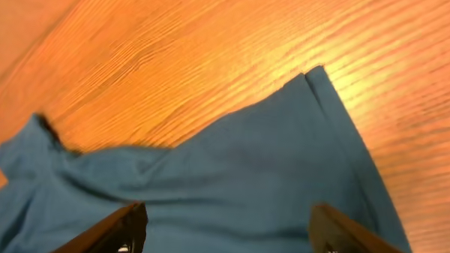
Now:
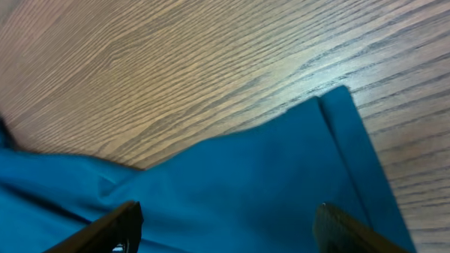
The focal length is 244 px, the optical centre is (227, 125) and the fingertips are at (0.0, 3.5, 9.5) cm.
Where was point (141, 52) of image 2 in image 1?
[165, 55]
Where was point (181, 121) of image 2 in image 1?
[200, 103]
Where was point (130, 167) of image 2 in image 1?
[160, 147]
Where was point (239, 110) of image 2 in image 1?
[244, 89]
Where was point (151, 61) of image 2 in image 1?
[174, 62]
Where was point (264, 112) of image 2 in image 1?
[261, 88]
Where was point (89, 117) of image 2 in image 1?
[121, 111]
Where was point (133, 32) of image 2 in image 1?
[158, 42]
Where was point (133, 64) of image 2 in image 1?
[158, 66]
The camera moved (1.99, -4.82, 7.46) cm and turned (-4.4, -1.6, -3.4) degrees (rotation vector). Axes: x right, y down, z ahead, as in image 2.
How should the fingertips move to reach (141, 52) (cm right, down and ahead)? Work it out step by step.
Match in image 1: (165, 55)
Lens distortion: small
Without the rotation = (165, 55) rotated by (4.4, 1.6, 3.4) degrees = (176, 31)
Disparity in x = 176 - 141 = 35 px
Pixels from centre = 176 - 227 = -51 px
Depth = (focal length · move right - pixels from centre · move ahead) / disparity = (244 · 1.99 - (-51) · 7.46) / 35 = (485.56 - (-380.46)) / 35 = 866.02 / 35 = 24.7 cm
Right of the camera = (x - centre x) · depth / focal length = (141 - 227) · 24.7 / 244 = -8.7 cm
Down from the camera = (y - centre y) · depth / focal length = (52 - 125) · 24.7 / 244 = -7.4 cm
From the fingertips = (right, down, depth) - fingertips = (-8.7, -7.4, 24.7) - (0.0, 3.5, 9.5) = (-8.7, -10.9, 15.2) cm
If I closed now, would that point be between the fingertips? no
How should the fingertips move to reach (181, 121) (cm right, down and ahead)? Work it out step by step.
Match in image 1: (200, 103)
Lens distortion: small
Without the rotation = (200, 103) rotated by (4.4, 1.6, 3.4) degrees = (209, 83)
Disparity in y = 83 - 121 = -38 px
Pixels from centre = 83 - 125 = -42 px
Depth = (focal length · move down - pixels from centre · move ahead) / disparity = (244 · (-4.82) - (-42) · 7.46) / (-38) = (-1176.08 - (-313.32)) / (-38) = -862.76 / (-38) = 22.7 cm
Right of the camera = (x - centre x) · depth / focal length = (181 - 227) · 22.7 / 244 = -4.3 cm
Down from the camera = (y - centre y) · depth / focal length = (121 - 125) · 22.7 / 244 = -0.4 cm
From the fingertips = (right, down, depth) - fingertips = (-4.3, -0.4, 22.7) - (0.0, 3.5, 9.5) = (-4.3, -3.9, 13.2) cm
If I closed now, would that point be between the fingertips? no
